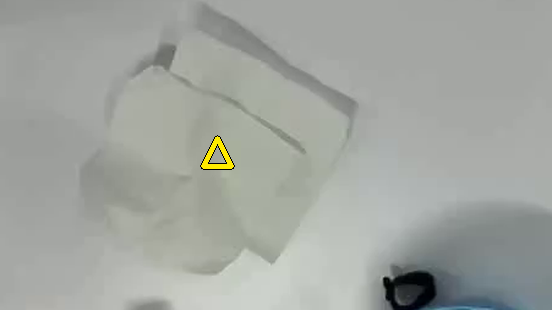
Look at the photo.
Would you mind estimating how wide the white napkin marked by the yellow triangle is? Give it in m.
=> ~0.15 metres
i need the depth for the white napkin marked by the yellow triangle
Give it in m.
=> ~0.59 metres
